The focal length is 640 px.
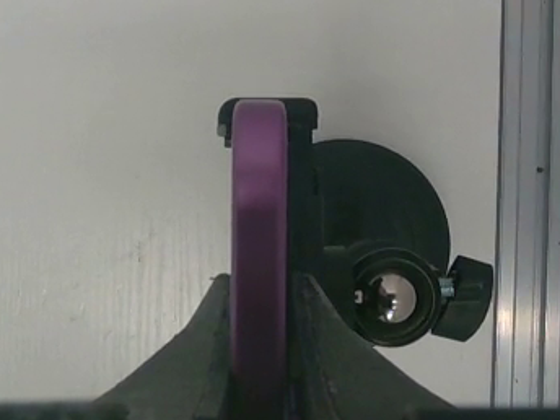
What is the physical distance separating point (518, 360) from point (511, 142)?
0.402 feet

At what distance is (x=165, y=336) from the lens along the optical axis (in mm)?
348

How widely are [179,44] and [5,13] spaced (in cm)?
9.9

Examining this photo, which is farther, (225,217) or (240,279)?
(225,217)

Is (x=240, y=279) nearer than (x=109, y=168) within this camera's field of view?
Yes

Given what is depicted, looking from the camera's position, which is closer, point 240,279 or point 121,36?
point 240,279

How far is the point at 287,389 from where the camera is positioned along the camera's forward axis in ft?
0.301

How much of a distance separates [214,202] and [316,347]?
25.4 cm

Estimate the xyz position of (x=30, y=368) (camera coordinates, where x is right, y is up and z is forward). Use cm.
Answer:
(-13.9, -8.8, 34.8)

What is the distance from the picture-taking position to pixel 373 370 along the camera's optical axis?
0.295 feet

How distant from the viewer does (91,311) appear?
34.8 cm

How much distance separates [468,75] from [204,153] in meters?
0.150

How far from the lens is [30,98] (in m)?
0.350

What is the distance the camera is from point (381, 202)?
0.331 m

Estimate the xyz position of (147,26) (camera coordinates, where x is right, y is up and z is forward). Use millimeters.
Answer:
(-73, 101, 350)

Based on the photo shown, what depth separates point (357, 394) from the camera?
8.0 centimetres

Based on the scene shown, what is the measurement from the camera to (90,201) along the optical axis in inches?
13.75

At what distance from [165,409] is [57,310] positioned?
295mm

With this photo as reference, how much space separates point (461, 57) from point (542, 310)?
15.0 cm

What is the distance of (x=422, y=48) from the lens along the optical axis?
348 mm

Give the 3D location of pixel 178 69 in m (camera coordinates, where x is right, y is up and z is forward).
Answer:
(-0.056, 0.077, 0.349)
